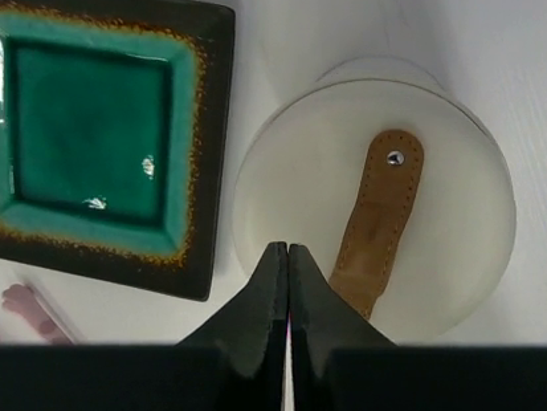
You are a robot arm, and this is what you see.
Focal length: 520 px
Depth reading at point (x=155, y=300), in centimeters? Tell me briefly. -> The camera is 41.4 centimetres from point (x=155, y=300).
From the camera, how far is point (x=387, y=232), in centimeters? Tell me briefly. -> It's 17.8 centimetres away.
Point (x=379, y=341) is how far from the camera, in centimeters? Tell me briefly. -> The depth is 8.1 centimetres.
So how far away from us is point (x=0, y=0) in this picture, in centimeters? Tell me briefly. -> About 33.7 centimetres from the camera.
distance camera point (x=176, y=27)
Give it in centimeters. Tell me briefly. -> Point (x=176, y=27) sits about 32.0 centimetres away.
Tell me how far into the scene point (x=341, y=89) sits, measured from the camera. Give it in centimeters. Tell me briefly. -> That's 16.9 centimetres.
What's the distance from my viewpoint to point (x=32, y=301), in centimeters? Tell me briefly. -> It's 43.0 centimetres away.
